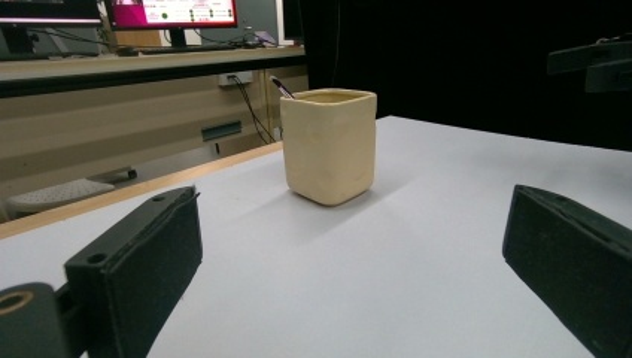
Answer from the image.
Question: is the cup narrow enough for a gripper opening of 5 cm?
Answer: No.

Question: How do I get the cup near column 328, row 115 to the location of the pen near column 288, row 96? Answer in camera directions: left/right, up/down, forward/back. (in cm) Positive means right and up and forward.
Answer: -4.0, 2.7, 3.7

